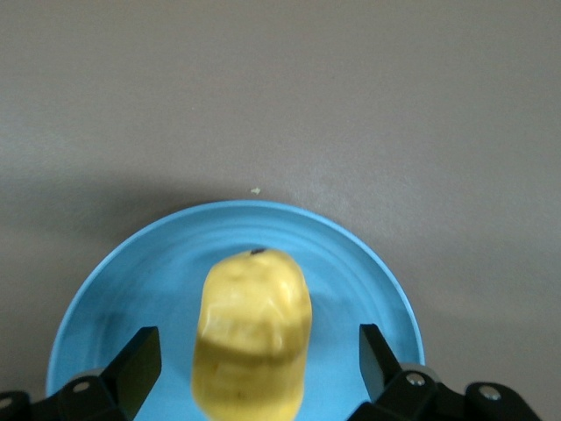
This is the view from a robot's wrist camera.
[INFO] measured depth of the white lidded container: no white lidded container in view
[INFO] more remote of pixel 467,398 and the potato: the potato
